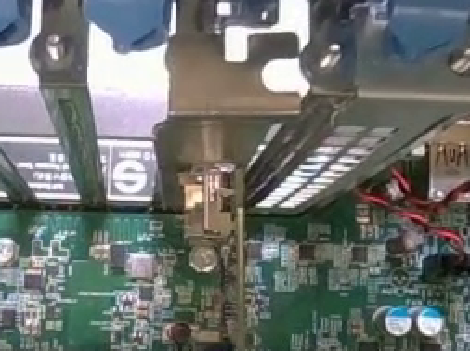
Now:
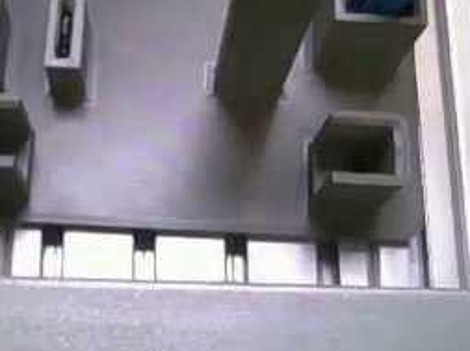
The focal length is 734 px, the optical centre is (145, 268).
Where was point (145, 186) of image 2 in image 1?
out of view
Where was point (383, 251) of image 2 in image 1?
hidden
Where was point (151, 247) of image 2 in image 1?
out of view
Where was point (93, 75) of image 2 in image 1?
out of view
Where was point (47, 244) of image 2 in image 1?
out of view
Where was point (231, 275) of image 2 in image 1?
hidden
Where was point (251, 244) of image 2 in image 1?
out of view
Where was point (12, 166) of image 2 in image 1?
out of view
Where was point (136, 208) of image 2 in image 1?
out of view
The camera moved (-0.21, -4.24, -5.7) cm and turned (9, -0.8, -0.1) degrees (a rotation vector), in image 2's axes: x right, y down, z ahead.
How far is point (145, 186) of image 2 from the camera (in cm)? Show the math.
Same point in image 1: out of view, so can't triangulate
Depth by eye ≈ 31.5 cm
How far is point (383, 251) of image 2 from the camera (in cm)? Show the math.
Same point in image 1: hidden, so can't triangulate
Depth by eye ≈ 31.4 cm
